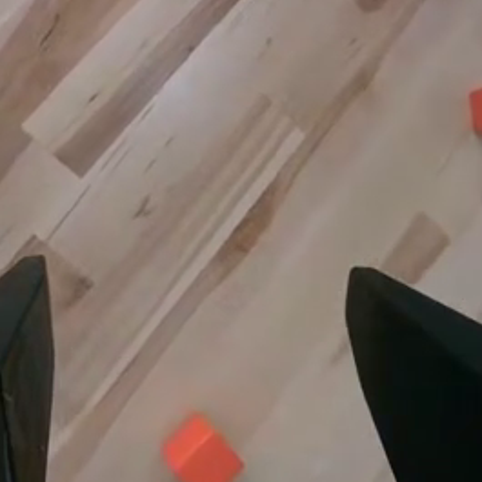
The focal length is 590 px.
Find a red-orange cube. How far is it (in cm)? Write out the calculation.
Pixel: (202, 457)
Endpoints: (177, 479), (224, 436)
Size in pixels = √((224 − 177)² + (479 − 436)²) = 64 px
Actual size ≈ 3.3 cm
Depth = focal length × actual size / size in pixels = 590 × 3.3 / 64 = 30.4 cm
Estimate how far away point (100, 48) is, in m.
0.335
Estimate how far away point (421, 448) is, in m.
0.081
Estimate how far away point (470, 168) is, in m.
0.402
